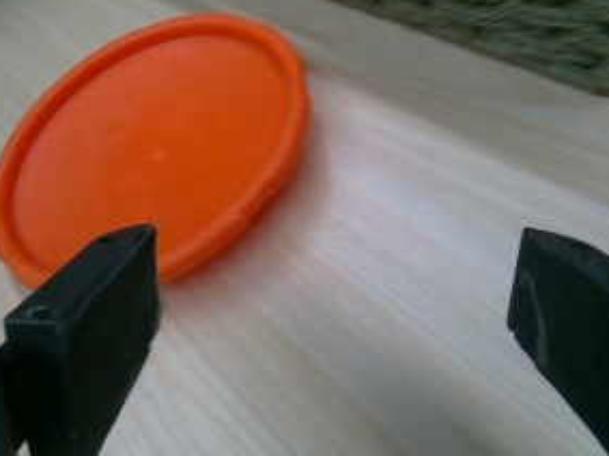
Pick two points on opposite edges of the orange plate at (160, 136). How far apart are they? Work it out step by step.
Actual size ≈ 14.8 cm
Edge pixels: (7, 263), (291, 50)
Size in the image = √((291 − 7)² + (263 − 50)²) = 355 px
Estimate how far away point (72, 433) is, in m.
0.064
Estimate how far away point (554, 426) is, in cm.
12.4
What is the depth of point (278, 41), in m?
0.213
